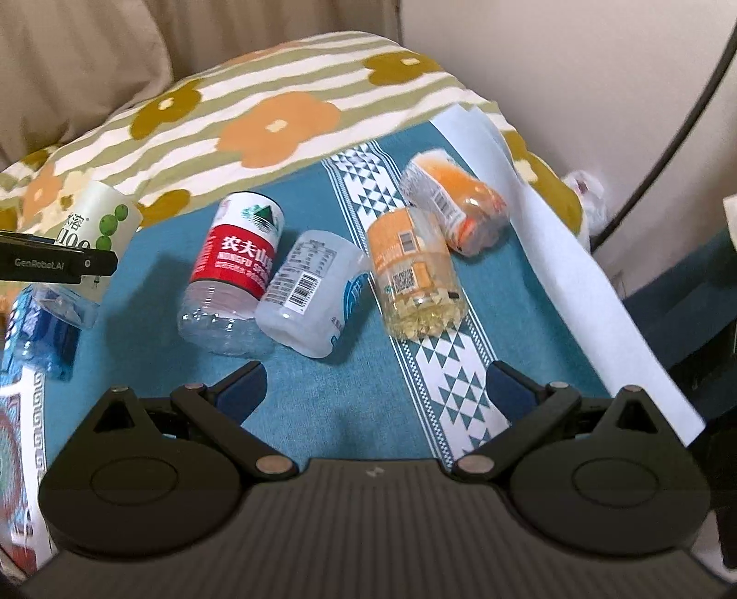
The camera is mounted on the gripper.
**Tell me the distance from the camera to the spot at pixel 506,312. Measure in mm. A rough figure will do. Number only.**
252

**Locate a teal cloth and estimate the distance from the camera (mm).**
350,383, 235 mm

